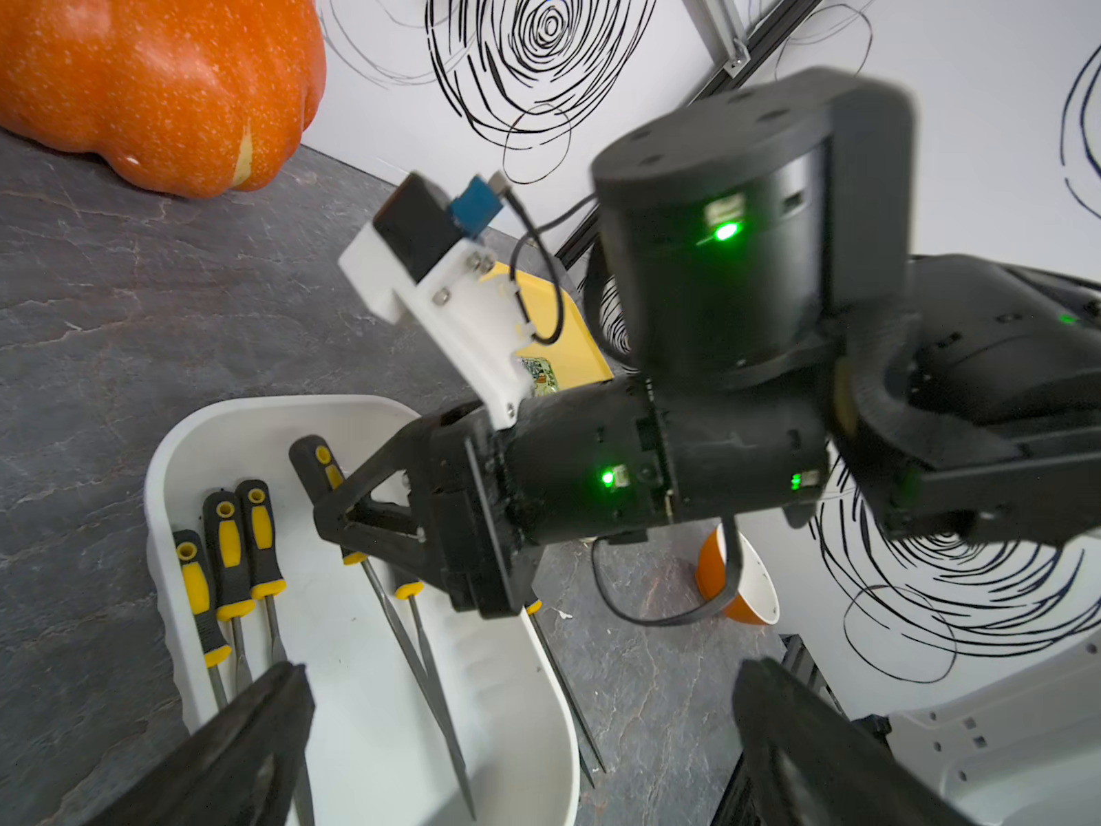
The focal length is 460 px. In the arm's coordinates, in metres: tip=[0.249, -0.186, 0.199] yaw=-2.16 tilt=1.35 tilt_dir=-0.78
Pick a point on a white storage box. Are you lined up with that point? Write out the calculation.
White storage box: pixel (377, 755)
Going straight down, the gripper lands at: (226, 811)
Error right in the image ≈ 0.064 m
Error up in the image ≈ 0.027 m
Image right, in the arm's axes = (cos(yaw), sin(yaw)) = (cos(-2.16), sin(-2.16)) = (-0.556, -0.831)
Image up, in the arm's axes = (-sin(yaw), cos(yaw)) = (0.831, -0.556)
Move = error right × image right + error up × image up = 0.064 × (-0.556, -0.831) + 0.027 × (0.831, -0.556) = (-0.013, -0.068) m
Goal = tip + move = (0.249, -0.186) + (-0.013, -0.068) = (0.236, -0.254) m
Length of the move = √((-0.013)² + (-0.068)²) = 0.069 m
Lined up (within 0.02 m)? 0.069 ≥ 0.02, so no
